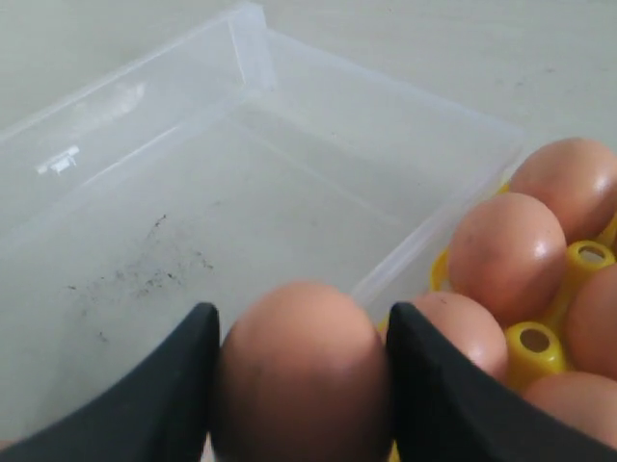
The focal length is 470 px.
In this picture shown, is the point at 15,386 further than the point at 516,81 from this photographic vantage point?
No

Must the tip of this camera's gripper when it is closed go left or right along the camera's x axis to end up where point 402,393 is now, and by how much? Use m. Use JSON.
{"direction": "right", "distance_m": 0.021}

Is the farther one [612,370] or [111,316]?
[111,316]

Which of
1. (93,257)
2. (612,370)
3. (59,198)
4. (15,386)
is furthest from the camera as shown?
(59,198)

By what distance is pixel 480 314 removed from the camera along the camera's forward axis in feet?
0.505

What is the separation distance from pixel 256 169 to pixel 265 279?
0.097 metres

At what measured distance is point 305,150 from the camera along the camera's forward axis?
1.127 feet

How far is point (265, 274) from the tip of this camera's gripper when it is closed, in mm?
152

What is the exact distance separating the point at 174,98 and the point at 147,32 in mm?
217

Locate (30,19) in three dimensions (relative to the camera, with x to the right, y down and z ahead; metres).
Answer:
(-0.364, -0.252, 0.630)

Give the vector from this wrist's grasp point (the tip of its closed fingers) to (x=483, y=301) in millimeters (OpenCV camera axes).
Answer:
(67, 2, 60)

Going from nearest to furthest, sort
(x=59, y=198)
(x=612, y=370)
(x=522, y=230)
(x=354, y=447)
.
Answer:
(x=354, y=447) < (x=612, y=370) < (x=522, y=230) < (x=59, y=198)

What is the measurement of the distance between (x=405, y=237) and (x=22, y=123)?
0.250 m

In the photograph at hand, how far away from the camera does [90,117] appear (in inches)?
13.05

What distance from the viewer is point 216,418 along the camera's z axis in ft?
0.323

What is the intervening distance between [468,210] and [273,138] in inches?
7.34

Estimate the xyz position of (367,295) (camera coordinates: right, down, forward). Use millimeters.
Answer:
(24, 33, 186)

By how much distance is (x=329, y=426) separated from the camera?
8.8 centimetres

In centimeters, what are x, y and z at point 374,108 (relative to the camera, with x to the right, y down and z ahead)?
(4.5, -6.8, 31.4)

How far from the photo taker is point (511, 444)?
6.2 centimetres

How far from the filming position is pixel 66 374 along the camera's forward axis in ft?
0.812

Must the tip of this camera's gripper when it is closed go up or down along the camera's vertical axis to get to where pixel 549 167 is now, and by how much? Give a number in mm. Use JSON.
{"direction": "up", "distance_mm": 50}

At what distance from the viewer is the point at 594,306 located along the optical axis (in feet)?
0.530

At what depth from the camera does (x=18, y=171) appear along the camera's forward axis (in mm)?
315

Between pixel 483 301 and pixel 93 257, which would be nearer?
pixel 483 301
